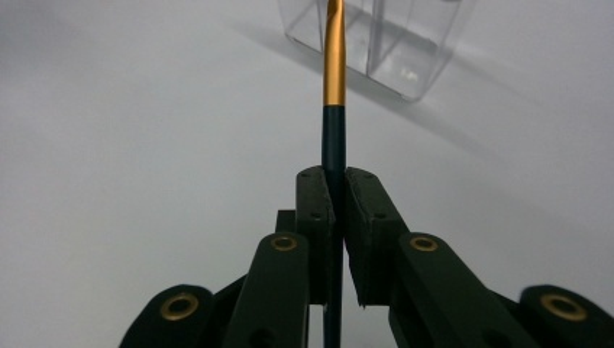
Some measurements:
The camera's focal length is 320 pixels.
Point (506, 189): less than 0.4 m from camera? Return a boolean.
true
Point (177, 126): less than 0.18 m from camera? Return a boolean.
false
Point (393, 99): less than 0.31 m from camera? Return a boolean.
true
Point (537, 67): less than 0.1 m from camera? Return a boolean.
false
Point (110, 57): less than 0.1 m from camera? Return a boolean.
false
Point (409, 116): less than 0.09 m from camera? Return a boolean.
false
